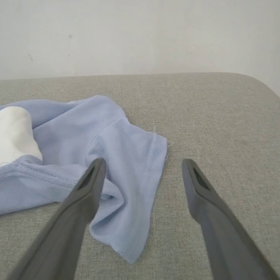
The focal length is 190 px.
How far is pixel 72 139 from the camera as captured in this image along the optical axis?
0.240 meters

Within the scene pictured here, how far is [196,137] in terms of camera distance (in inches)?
9.87

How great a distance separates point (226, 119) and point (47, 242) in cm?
27.9

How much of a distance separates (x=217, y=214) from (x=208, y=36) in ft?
1.783

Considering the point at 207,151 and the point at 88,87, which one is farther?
the point at 88,87

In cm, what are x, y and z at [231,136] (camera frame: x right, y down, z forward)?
(12.2, -0.5, 25.2)

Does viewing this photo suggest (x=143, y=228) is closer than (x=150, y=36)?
Yes

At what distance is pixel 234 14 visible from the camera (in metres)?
0.469

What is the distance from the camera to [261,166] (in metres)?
0.215

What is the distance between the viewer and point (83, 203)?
0.260 ft

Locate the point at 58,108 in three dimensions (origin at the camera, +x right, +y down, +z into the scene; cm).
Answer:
(-10.8, -4.1, 25.8)

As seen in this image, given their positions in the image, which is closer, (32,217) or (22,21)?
(32,217)

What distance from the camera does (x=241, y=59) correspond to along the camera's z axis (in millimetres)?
538

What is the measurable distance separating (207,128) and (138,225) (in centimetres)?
16.7

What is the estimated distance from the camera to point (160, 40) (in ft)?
1.682

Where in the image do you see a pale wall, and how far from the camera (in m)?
(130, 35), 0.507 m

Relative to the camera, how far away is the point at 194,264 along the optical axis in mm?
147

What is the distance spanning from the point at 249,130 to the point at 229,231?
0.780ft
